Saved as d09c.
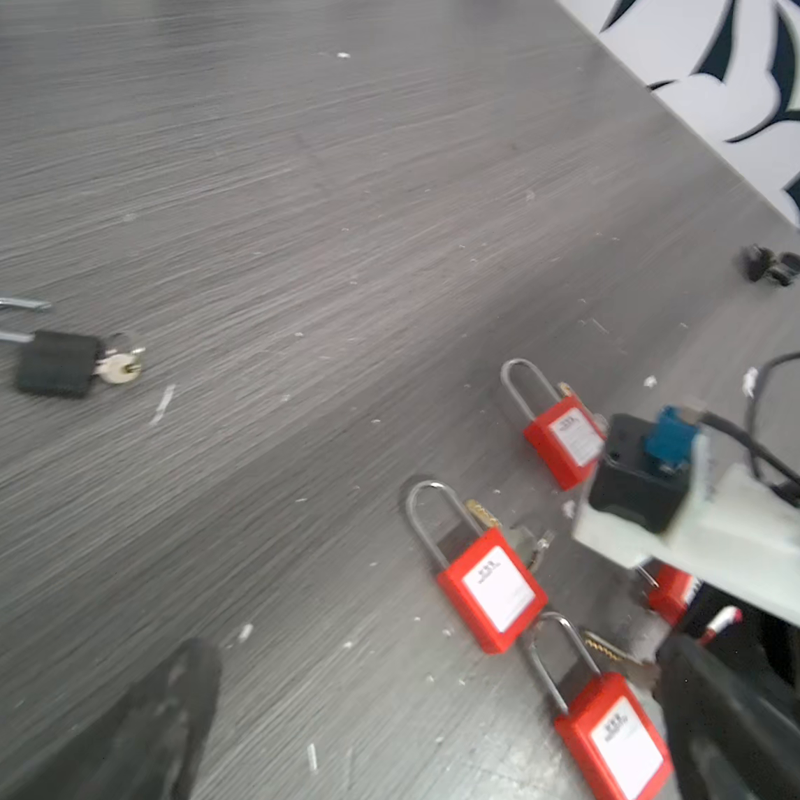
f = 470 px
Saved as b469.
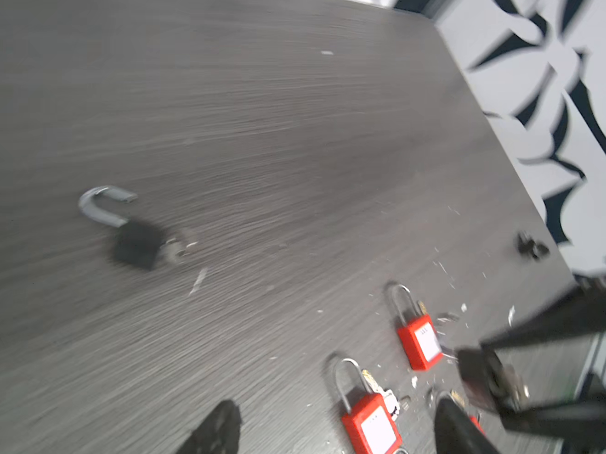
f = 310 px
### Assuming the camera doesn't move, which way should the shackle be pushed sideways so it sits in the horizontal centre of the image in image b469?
left

